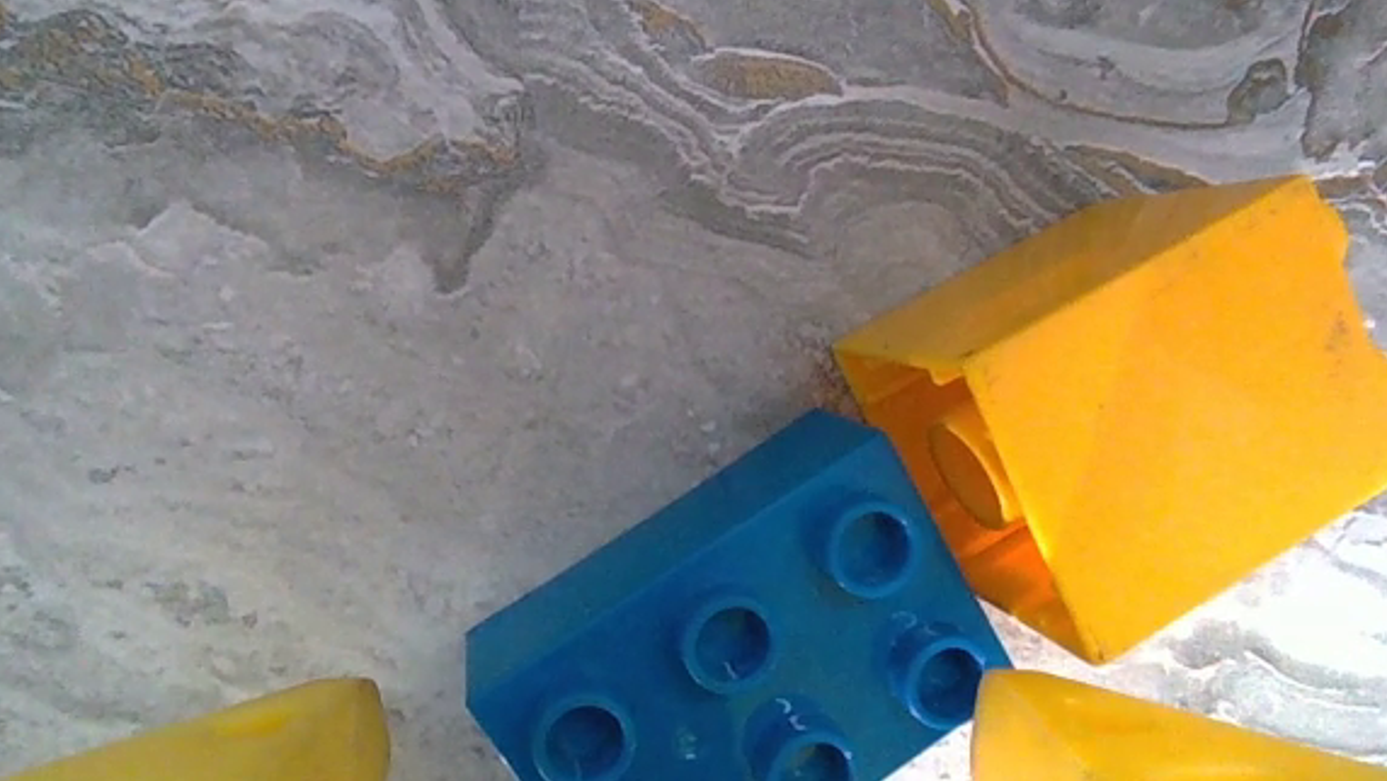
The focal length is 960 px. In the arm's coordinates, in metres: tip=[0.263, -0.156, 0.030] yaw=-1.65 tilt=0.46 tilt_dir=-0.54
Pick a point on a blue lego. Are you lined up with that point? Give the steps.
Blue lego: pixel (782, 636)
Spot straight below the gripper: (675, 728)
Gap right in the image ≈ 0.010 m
Gap up in the image ≈ 0.009 m
Image right, in the arm's axes = (cos(yaw), sin(yaw)) = (cos(-1.65), sin(-1.65)) = (-0.079, -0.997)
Image up, in the arm's axes = (-sin(yaw), cos(yaw)) = (0.997, -0.079)
Move = gap right * image right + gap up * image up = 0.010 * (-0.079, -0.997) + 0.009 * (0.997, -0.079) = (0.008, -0.011) m
Target = tip + move = (0.263, -0.156) + (0.008, -0.011) = (0.271, -0.167) m
Length of the move = sqrt(0.008^2 + (-0.011)^2) = 0.014 m
Lined up (within 0.02 m)? 0.014 < 0.02, so yes
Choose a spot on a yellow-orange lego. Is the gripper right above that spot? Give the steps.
Yellow-orange lego: pixel (1138, 403)
Spot straight below the gripper: (675, 728)
Gap right in the image ≈ 0.040 m
Gap up in the image ≈ 0.032 m
Image right, in the arm's axes = (cos(yaw), sin(yaw)) = (cos(-1.65), sin(-1.65)) = (-0.079, -0.997)
Image up, in the arm's axes = (-sin(yaw), cos(yaw)) = (0.997, -0.079)
Move = gap right * image right + gap up * image up = 0.040 * (-0.079, -0.997) + 0.032 * (0.997, -0.079) = (0.029, -0.042) m
Target = tip + move = (0.263, -0.156) + (0.029, -0.042) = (0.292, -0.198) m
Length of the move = sqrt(0.029^2 + (-0.042)^2) = 0.051 m
Lined up (within 0.02 m)? 0.051 >= 0.02, so no
